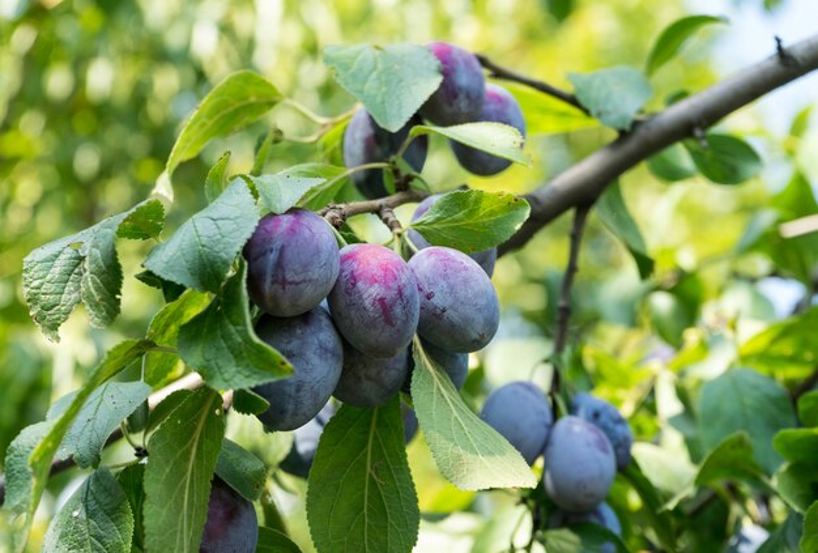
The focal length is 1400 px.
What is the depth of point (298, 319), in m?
0.49
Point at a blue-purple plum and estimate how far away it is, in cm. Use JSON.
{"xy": [306, 364], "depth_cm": 48.0}
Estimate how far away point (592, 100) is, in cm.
69.8
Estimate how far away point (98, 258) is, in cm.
49.3
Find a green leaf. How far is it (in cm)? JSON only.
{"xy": [461, 433], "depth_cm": 50.6}
